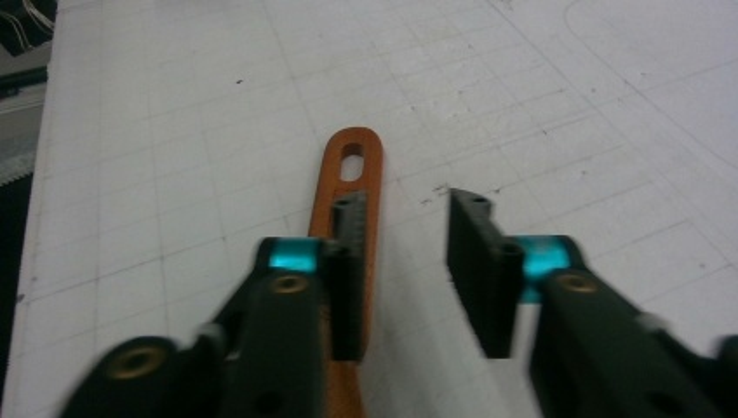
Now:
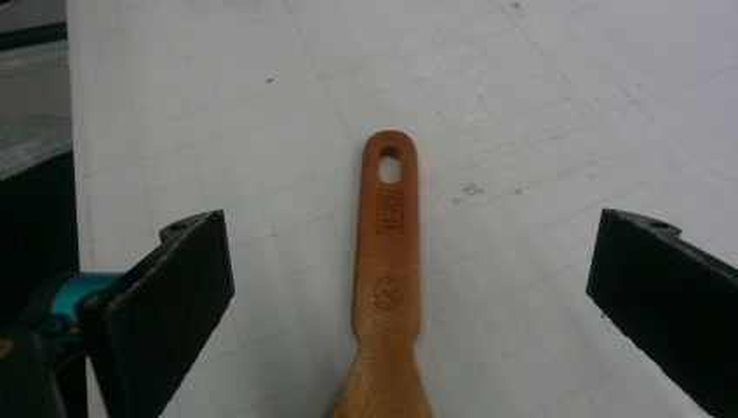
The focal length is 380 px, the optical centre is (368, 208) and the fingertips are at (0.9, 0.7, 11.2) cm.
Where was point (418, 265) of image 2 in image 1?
[372, 271]
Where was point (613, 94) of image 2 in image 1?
[613, 85]
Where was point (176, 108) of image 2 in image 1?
[142, 111]
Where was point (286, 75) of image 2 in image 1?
[256, 76]
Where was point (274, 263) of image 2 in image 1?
[219, 269]
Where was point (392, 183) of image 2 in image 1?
[351, 182]
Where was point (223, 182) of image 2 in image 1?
[178, 183]
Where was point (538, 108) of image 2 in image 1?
[525, 102]
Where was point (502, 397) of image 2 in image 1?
out of view
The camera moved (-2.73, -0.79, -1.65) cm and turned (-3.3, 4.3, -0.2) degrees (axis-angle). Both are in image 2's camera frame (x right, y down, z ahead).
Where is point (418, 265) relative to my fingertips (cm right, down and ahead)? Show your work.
In image 1: (372, 271)
Lens distortion: small
With the camera's turn undone = (372, 271) rotated by (3.3, -4.3, 0.2) degrees = (343, 249)
Shift in x = 343 - 418 = -75 px
Pixels from centre = 343 - 368 = -25 px
Depth = (focal length * move right - pixels from centre * move ahead) / shift = (380 * (-2.73) - (-25) * (-1.65)) / (-75) = (-1037.4 - 41.25) / (-75) = -1078.65 / (-75) = 14.4 cm
Right of the camera = (x - centre x) * depth / focal length = (418 - 368) * 14.4 / 380 = 1.9 cm
Down from the camera = (y - centre y) * depth / focal length = (265 - 208) * 14.4 / 380 = 2.2 cm
From the fingertips = (right, down, depth) - fingertips = (1.9, 2.2, 14.4) - (0.9, 0.7, 11.2) = (1.0, 1.5, 3.2) cm
Between the fingers? no
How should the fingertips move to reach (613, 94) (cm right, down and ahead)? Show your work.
In image 1: (613, 85)
Lens distortion: small
With the camera's turn undone = (613, 85) rotated by (3.3, -4.3, 0.2) degrees = (579, 67)
Shift in x = 579 - 613 = -34 px
Pixels from centre = 579 - 368 = 211 px
Depth = (focal length * move right - pixels from centre * move ahead) / shift = (380 * (-2.73) - 211 * (-1.65)) / (-34) = (-1037.4 - (-348.15)) / (-34) = -689.25 / (-34) = 20.3 cm
Right of the camera ≈ 13.2 cm
Down from the camera ≈ -6.2 cm
From the fingertips = (right, down, depth) - fingertips = (13.2, -6.2, 20.3) - (0.9, 0.7, 11.2) = (12.3, -6.9, 9.1) cm
Between the fingers? no
